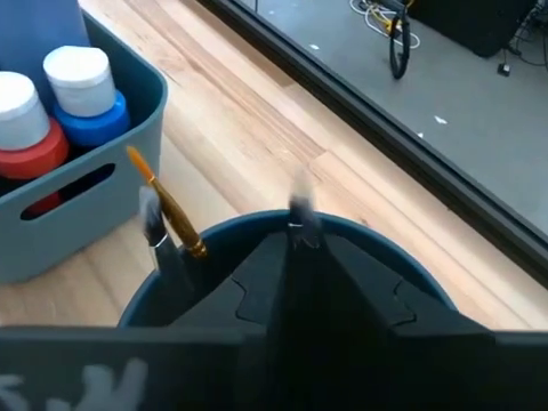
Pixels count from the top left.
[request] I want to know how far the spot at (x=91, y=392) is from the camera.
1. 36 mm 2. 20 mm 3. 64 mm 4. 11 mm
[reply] 1
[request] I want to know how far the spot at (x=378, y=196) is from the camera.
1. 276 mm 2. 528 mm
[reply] 1
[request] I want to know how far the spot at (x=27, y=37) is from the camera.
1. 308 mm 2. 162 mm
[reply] 2
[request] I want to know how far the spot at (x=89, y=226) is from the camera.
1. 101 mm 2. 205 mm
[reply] 2
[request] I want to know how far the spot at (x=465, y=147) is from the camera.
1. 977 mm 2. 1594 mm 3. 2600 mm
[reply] 2
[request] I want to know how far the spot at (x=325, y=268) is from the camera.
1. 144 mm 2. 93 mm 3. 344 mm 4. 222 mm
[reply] 2
